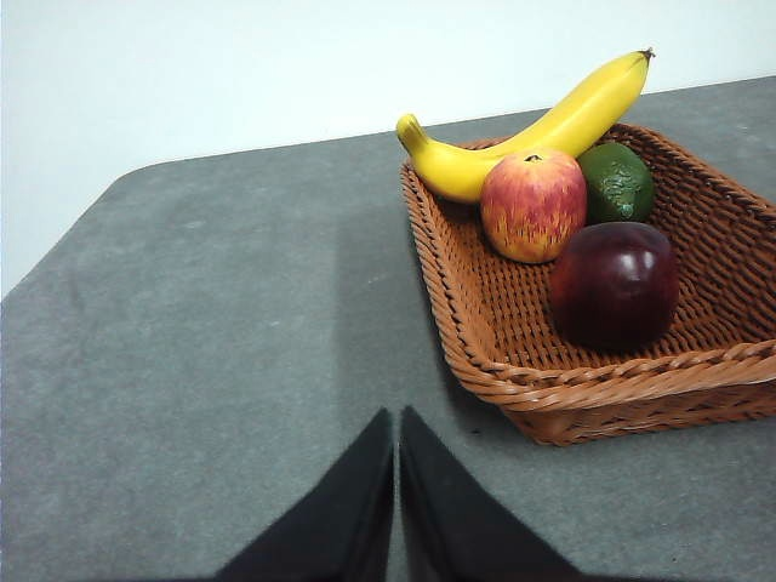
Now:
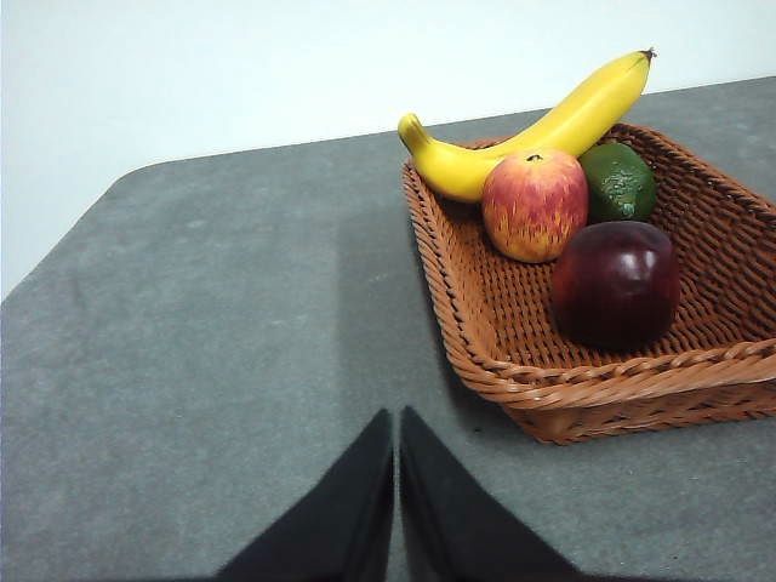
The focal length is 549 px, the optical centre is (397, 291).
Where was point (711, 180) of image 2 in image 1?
[709, 180]
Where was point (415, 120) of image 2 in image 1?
[413, 121]
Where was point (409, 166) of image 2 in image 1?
[407, 167]
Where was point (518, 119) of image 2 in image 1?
[517, 119]
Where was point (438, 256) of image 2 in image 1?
[436, 257]
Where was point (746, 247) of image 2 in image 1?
[745, 248]
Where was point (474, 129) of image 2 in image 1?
[473, 129]
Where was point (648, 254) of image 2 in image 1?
[646, 254]
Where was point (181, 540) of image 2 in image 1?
[178, 542]
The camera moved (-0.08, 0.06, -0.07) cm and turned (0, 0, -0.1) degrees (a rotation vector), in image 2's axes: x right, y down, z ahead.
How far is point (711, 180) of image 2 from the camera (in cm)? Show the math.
Match in image 1: (709, 180)
Lens distortion: small
With the camera's turn undone = (709, 180) rotated by (0, 0, 0.1) degrees = (709, 181)
Shift in x = 709 - 711 = -2 px, too small to triangulate
Depth ≈ 34.1 cm
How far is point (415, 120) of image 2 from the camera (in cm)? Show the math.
Match in image 1: (413, 121)
Lens distortion: small
With the camera's turn undone = (413, 121) rotated by (0, 0, 0.1) degrees = (413, 121)
Shift in x = 413 - 415 = -2 px, too small to triangulate
Depth ≈ 36.6 cm
